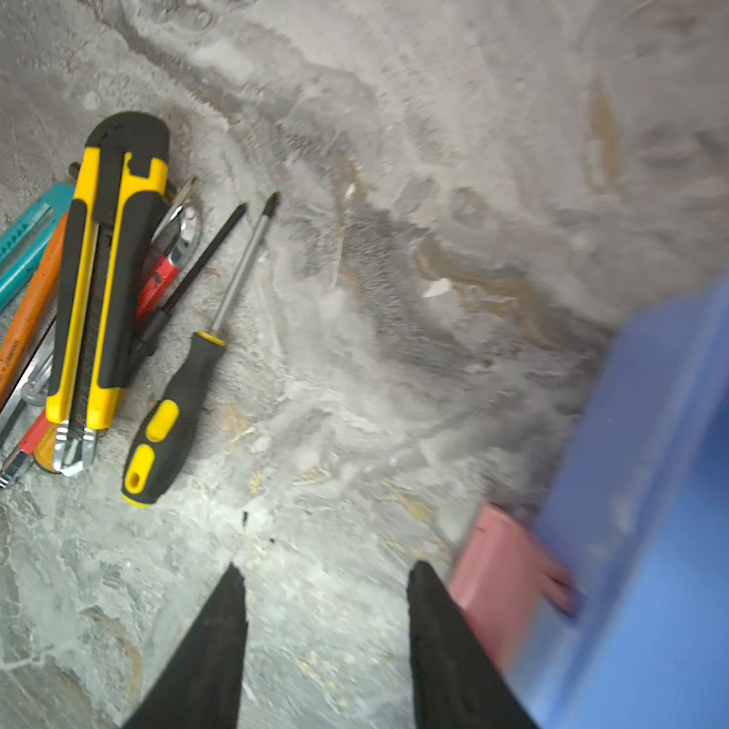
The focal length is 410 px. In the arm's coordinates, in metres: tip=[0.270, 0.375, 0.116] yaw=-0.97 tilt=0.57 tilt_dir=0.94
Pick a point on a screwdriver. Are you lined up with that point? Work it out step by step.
Screwdriver: at (162, 444)
Spot straight below the gripper: (359, 483)
Offset right in the picture: about -0.090 m
Offset up in the picture: about 0.019 m
Picture right, in the arm's axes = (cos(yaw), sin(yaw)) = (cos(-0.97), sin(-0.97)) = (0.565, -0.825)
Picture up, in the arm's axes = (-sin(yaw), cos(yaw)) = (0.825, 0.565)
Move = offset right * picture right + offset up * picture up = -0.090 * (0.565, -0.825) + 0.019 * (0.825, 0.565) = (-0.035, 0.085) m
Goal = tip + move = (0.270, 0.375) + (-0.035, 0.085) = (0.235, 0.460) m
Length of the move = sqrt((-0.035)^2 + 0.085^2) = 0.092 m
Lined up (within 0.02 m)? 0.092 >= 0.02, so no
